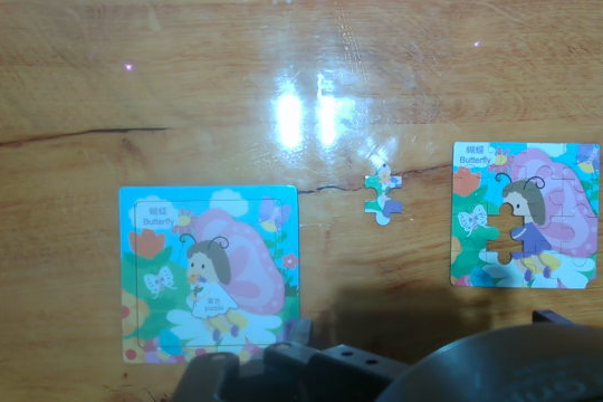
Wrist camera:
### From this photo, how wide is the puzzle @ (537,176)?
11.9 centimeters

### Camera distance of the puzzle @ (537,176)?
42.2 centimeters

